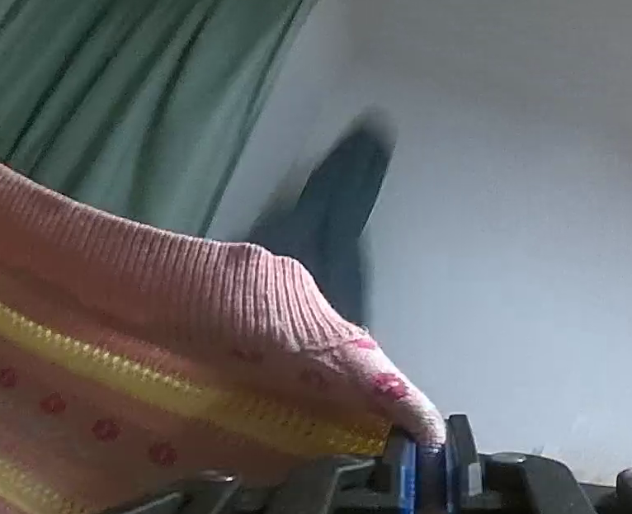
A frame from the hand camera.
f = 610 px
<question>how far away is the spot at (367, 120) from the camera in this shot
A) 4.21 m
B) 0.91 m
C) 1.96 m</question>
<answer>C) 1.96 m</answer>
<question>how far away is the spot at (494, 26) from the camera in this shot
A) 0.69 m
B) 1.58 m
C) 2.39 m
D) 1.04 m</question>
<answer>B) 1.58 m</answer>
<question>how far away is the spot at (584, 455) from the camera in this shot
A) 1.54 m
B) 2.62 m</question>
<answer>A) 1.54 m</answer>
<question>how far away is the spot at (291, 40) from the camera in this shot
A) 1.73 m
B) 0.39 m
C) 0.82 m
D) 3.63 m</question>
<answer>A) 1.73 m</answer>
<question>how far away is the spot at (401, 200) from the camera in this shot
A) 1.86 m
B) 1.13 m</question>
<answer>A) 1.86 m</answer>
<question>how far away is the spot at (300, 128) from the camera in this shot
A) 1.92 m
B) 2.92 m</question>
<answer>A) 1.92 m</answer>
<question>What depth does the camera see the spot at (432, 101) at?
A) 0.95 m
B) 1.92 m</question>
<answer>B) 1.92 m</answer>
